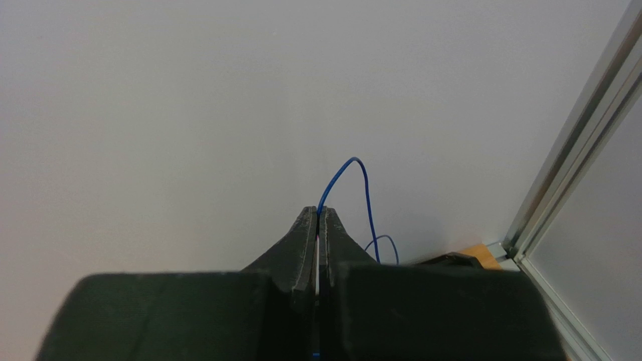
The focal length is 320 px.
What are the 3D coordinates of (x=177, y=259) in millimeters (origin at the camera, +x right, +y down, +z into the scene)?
(-137, 79, 316)

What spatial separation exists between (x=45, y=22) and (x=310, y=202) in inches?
8.81

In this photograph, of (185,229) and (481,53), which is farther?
(185,229)

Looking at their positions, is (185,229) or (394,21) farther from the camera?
(185,229)

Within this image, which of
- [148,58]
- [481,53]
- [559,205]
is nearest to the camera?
[148,58]

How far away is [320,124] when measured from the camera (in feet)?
0.826

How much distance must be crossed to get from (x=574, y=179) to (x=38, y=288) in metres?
0.566

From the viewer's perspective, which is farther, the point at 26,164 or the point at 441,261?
the point at 441,261

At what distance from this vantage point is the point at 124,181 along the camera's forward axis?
0.237 meters

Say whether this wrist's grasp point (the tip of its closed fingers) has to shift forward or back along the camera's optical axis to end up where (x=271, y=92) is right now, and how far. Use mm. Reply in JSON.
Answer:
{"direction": "forward", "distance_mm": 71}

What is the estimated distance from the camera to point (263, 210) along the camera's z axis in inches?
11.89

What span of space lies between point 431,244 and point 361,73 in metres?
0.301

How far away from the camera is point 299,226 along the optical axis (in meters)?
0.118

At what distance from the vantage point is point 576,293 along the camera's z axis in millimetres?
427

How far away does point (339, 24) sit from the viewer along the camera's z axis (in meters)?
0.202

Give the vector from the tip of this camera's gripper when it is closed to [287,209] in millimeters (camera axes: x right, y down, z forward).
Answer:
(-28, 12, 161)

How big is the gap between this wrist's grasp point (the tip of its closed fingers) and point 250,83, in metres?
0.111

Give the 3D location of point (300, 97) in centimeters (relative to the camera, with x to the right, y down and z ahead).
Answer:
(-1.2, -5.8, 23.1)

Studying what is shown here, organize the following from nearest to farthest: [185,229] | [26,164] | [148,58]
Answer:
[148,58] → [26,164] → [185,229]

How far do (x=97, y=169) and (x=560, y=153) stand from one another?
44.8 cm

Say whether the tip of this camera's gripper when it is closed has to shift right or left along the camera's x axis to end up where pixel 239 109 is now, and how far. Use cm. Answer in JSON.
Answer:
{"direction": "left", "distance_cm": 5.3}

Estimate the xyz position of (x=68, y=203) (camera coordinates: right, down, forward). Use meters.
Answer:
(-0.183, 0.018, 0.236)

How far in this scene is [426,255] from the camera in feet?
1.534

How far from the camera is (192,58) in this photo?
0.628 ft

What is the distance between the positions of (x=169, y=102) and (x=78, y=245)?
16.1cm

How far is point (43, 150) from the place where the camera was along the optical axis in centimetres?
20.4
